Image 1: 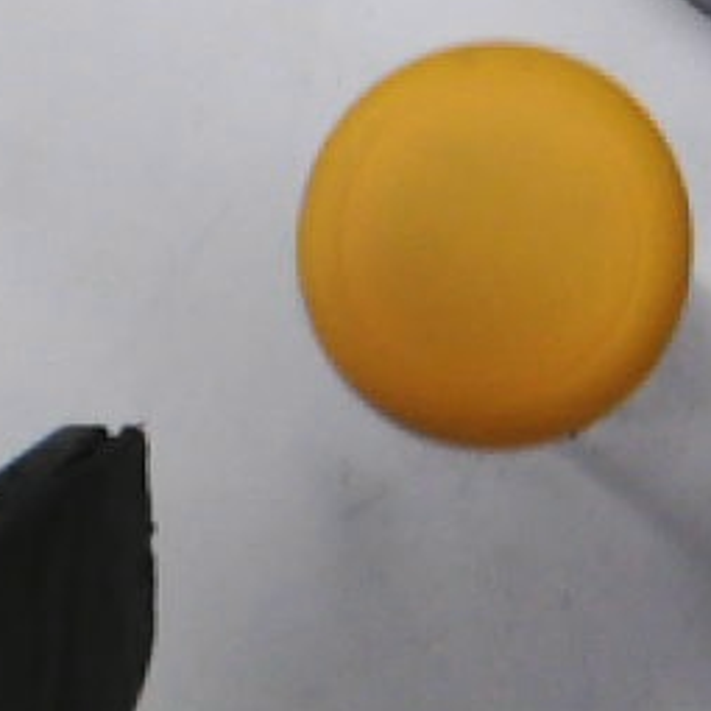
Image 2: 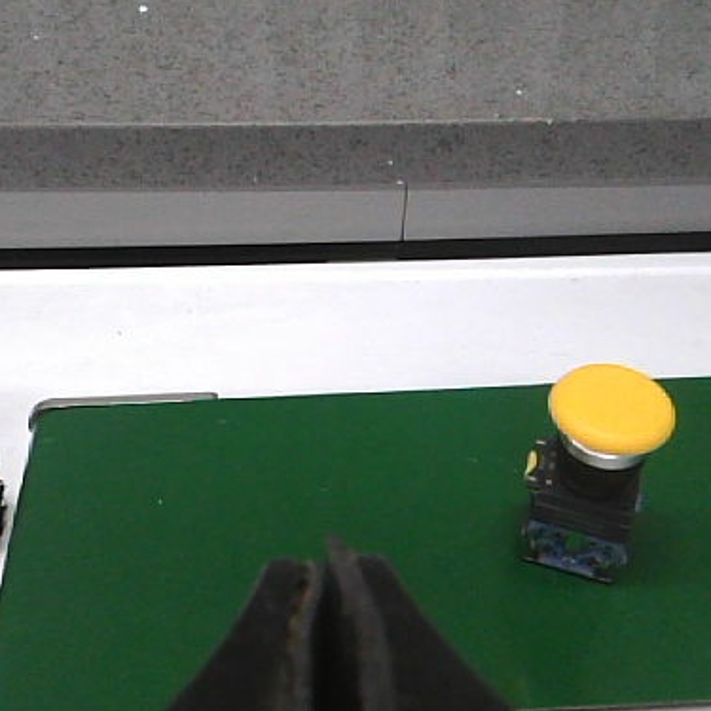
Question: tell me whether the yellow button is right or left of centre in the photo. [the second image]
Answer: right

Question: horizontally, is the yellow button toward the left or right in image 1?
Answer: right

